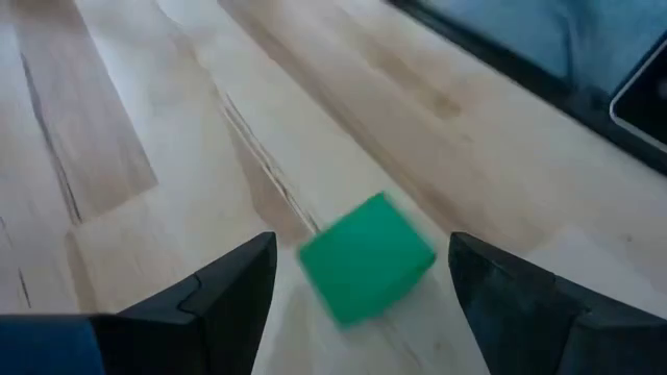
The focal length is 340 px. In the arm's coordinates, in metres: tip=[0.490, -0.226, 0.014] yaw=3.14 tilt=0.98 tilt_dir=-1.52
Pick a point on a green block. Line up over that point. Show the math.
Green block: pixel (365, 258)
Going straight down, the gripper lands at: (367, 249)
Offset right in the picture ≈ -0.001 m
Offset up in the picture ≈ -0.003 m
Picture right, in the arm's axes = (cos(yaw), sin(yaw)) = (cos(3.14), sin(3.14)) = (-1.000, 0.002)
Picture up, in the arm's axes = (-sin(yaw), cos(yaw)) = (-0.002, -1.000)
Move = offset right · picture right + offset up · picture up = -0.001 · (-1.000, 0.002) + (-0.003) · (-0.002, -1.000) = (0.001, 0.003) m
Goal = tip + move = (0.490, -0.226) + (0.001, 0.003) = (0.491, -0.223) m
Distance to move = √(0.001² + 0.003²) = 0.003 m
Lined up to begin with (within 0.02 m)? 0.003 < 0.02, so yes
